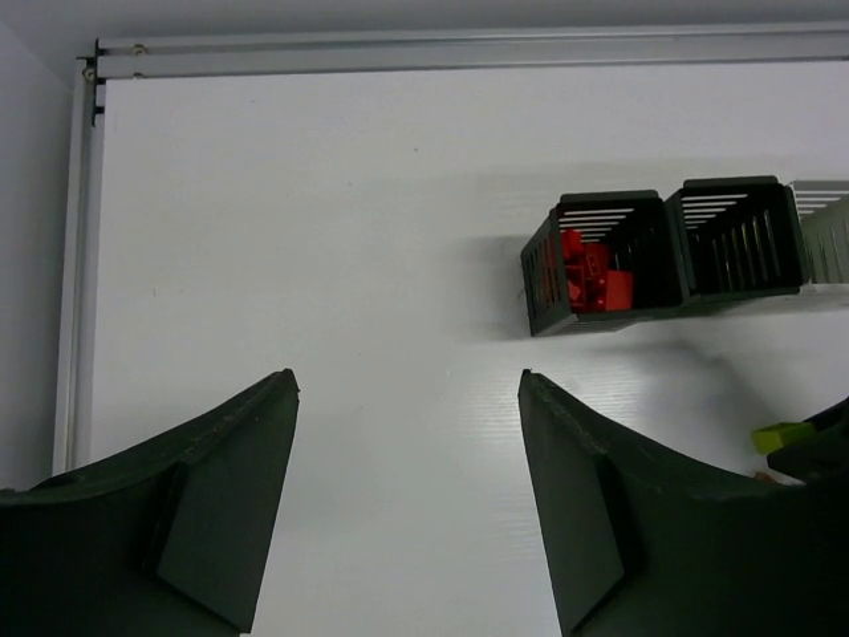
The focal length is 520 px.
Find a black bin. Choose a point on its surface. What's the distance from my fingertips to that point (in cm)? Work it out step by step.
Where the fingertips would meet: at (405, 384), depth: about 14.9 cm
Black bin: at (632, 222), depth: about 38.4 cm
Forward = object depth - fingertip depth = 38.4 - 14.9 = 23.5 cm
Right of the fingertips: about 15.7 cm
Down from the fingertips: about -9.0 cm
Straight-line distance = sqrt(forward^2 + right^2 + down^2) = sqrt(23.5^2 + 15.7^2 + (-9.0)^2) = 29.7 cm
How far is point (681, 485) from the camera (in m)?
0.069
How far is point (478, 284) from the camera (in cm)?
44.1
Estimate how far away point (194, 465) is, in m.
0.086
